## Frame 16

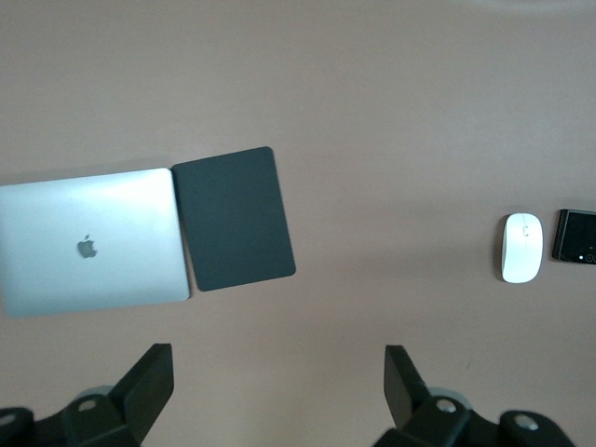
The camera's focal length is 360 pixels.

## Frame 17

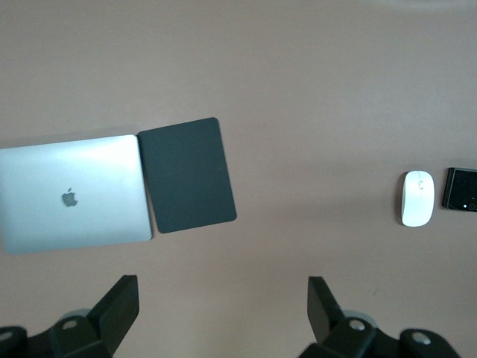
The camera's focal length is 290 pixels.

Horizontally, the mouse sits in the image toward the right.
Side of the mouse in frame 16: right.
